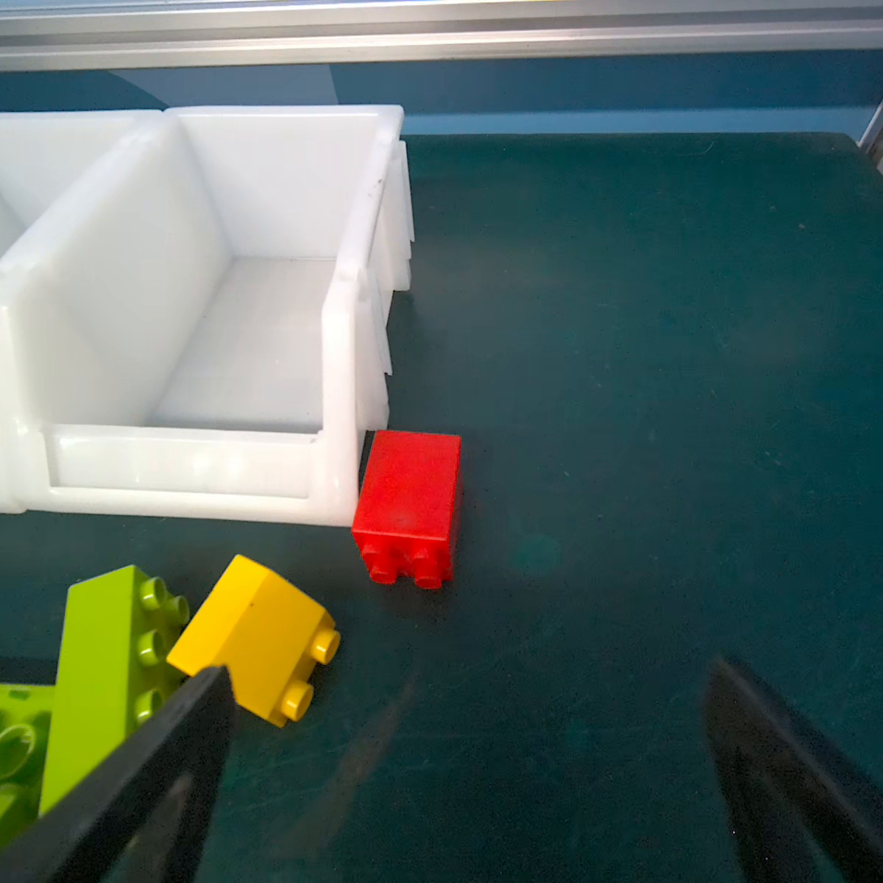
<question>left/right distance from the fingertips to the bricks at (252, 636)
Report lengths in mm.</question>
<answer>left by 63</answer>
<question>Work out how far the bricks at (252, 636) is from the camera's viewpoint. Report lengths in mm. Leave out the unit.</question>
<answer>147</answer>
